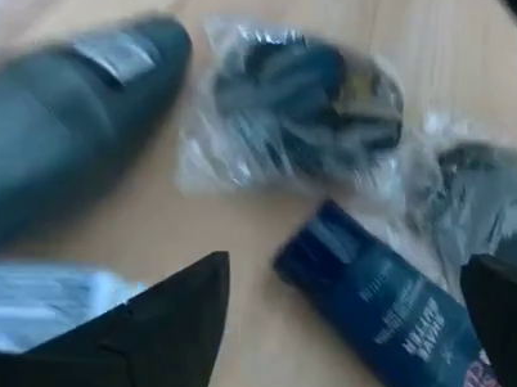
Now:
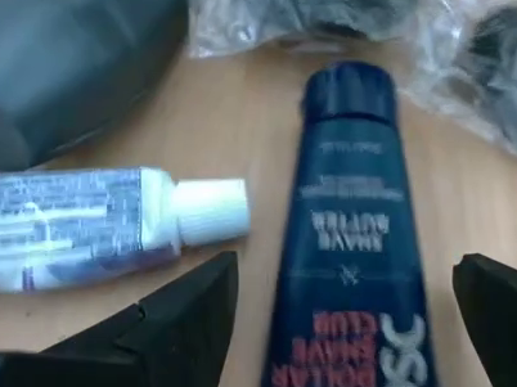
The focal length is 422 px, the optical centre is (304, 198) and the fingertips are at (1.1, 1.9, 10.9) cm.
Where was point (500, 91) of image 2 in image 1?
[446, 231]
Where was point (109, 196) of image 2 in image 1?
[59, 299]
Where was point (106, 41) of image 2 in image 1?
[84, 139]
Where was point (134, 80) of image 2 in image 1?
[106, 170]
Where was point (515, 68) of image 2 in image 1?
[462, 212]
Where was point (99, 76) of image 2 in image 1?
[70, 168]
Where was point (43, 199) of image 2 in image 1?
out of view
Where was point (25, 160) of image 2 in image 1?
out of view
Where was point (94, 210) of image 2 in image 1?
[41, 311]
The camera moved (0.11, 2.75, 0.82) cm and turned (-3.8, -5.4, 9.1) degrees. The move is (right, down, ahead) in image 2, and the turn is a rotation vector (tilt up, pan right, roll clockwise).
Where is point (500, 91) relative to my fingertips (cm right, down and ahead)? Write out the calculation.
In image 1: (446, 231)
Lens distortion: small
Without the rotation = (446, 231) rotated by (3.8, 5.4, -9.1) degrees = (493, 177)
Shift in y = 177 - 91 = 86 px
Pixels from centre = 177 - 198 = -21 px
Depth = (focal length · move down - pixels from centre · move ahead) / shift = (422 · 2.75 - (-21) · 0.82) / 86 = (1160.5 - (-17.22)) / 86 = 1177.72 / 86 = 13.7 cm
Right of the camera = (x - centre x) · depth / focal length = (500 - 304) · 13.7 / 422 = 6.4 cm
Down from the camera = (y - centre y) · depth / focal length = (91 - 198) · 13.7 / 422 = -3.5 cm
Offset = (right, down, depth) - fingertips = (6.4, -3.5, 13.7) - (1.1, 1.9, 10.9) = (5.3, -5.4, 2.8) cm
Between the fingers? no
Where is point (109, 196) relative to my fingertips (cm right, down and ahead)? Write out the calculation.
In image 1: (59, 299)
Lens distortion: small
Without the rotation = (59, 299) rotated by (3.8, 5.4, -9.1) degrees = (128, 298)
Shift in y = 298 - 196 = 102 px
Pixels from centre = 298 - 198 = 100 px
Depth = (focal length · move down - pixels from centre · move ahead) / shift = (422 · 2.75 - 100 · 0.82) / 102 = (1160.5 - 82) / 102 = 1078.5 / 102 = 10.6 cm
Right of the camera = (x - centre x) · depth / focal length = (109 - 304) · 10.6 / 422 = -4.9 cm
Down from the camera = (y - centre y) · depth / focal length = (196 - 198) · 10.6 / 422 = -0.1 cm
Offset = (right, down, depth) - fingertips = (-4.9, -0.1, 10.6) - (1.1, 1.9, 10.9) = (-6.0, -2.0, -0.3) cm
Between the fingers? no
